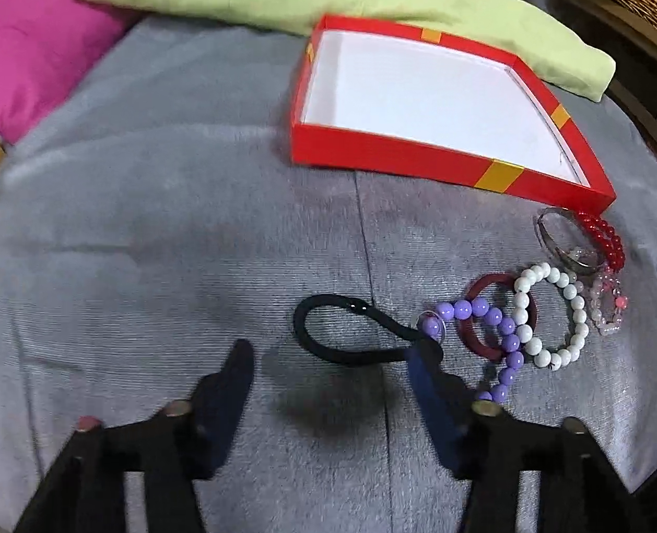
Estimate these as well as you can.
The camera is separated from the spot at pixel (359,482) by 12.0 cm.
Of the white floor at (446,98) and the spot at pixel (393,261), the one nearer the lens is the spot at pixel (393,261).
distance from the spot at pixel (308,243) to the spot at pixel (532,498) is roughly 19.6 cm
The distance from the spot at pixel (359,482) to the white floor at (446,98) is 30.8 cm.
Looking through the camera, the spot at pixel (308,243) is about 17.2 cm away.
